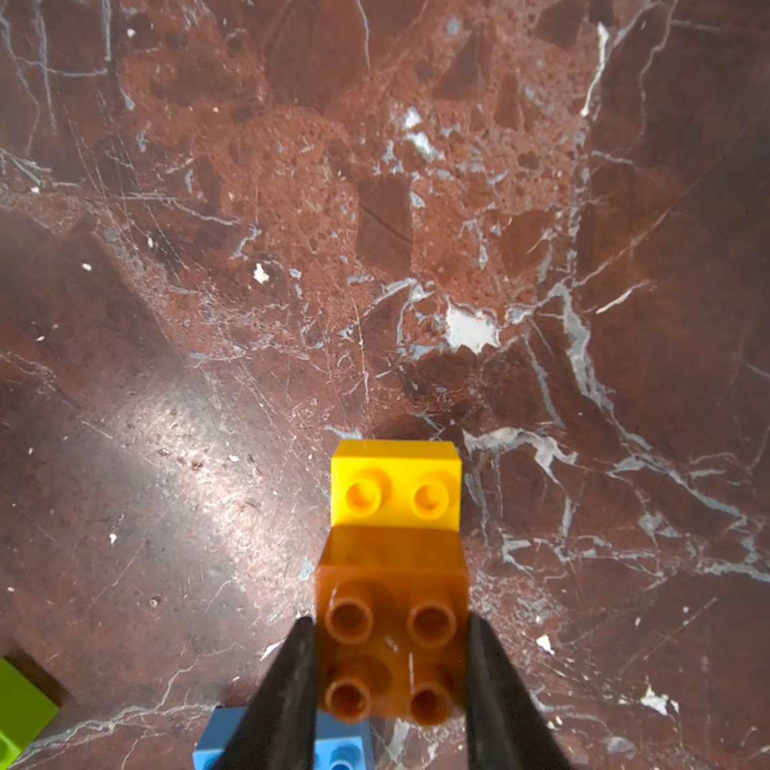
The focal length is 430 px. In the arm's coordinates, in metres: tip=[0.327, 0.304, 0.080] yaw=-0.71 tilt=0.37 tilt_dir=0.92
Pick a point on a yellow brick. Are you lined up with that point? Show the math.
Yellow brick: pixel (395, 485)
Going straight down, the gripper lands at: (390, 634)
Error right in the image ≈ 0.001 m
Error up in the image ≈ 0.028 m
Image right, in the arm's axes = (cos(yaw), sin(yaw)) = (cos(-0.71), sin(-0.71)) = (0.758, -0.652)
Image up, in the arm's axes = (-sin(yaw), cos(yaw)) = (0.652, 0.758)
Move = error right * image right + error up * image up = 0.001 * (0.758, -0.652) + 0.028 * (0.652, 0.758) = (0.019, 0.021) m
Target = tip + move = (0.327, 0.304) + (0.019, 0.021) = (0.346, 0.325) m
Length of the move = sqrt(0.019^2 + 0.021^2) = 0.028 m
Lined up (within 0.02 m)? 0.028 >= 0.02, so no
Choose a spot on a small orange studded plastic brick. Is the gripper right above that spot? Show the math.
Small orange studded plastic brick: pixel (391, 575)
Going straight down, the gripper lands at: (390, 634)
Error right in the image ≈ 0.001 m
Error up in the image ≈ 0.016 m
Image right, in the arm's axes = (cos(yaw), sin(yaw)) = (cos(-0.71), sin(-0.71)) = (0.758, -0.652)
Image up, in the arm's axes = (-sin(yaw), cos(yaw)) = (0.652, 0.758)
Move = error right * image right + error up * image up = 0.001 * (0.758, -0.652) + 0.016 * (0.652, 0.758) = (0.011, 0.011) m
Target = tip + move = (0.327, 0.304) + (0.011, 0.011) = (0.338, 0.315) m
Length of the move = sqrt(0.011^2 + 0.011^2) = 0.016 m
Lined up (within 0.02 m)? 0.016 < 0.02, so yes
